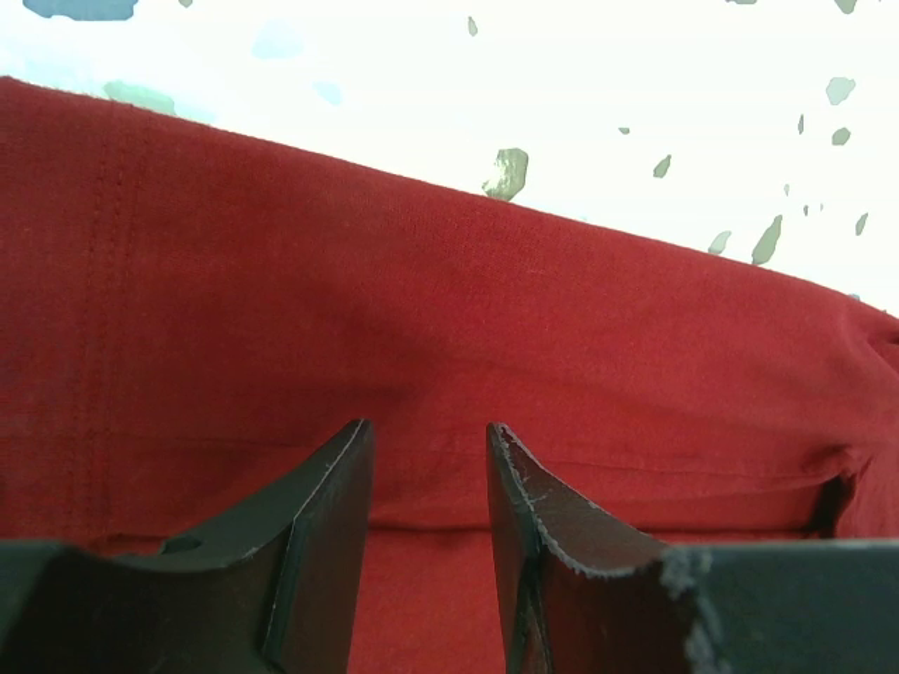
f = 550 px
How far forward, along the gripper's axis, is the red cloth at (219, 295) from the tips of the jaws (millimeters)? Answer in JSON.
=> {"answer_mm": 17}
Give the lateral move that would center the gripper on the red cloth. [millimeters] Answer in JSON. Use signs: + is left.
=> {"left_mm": 50}
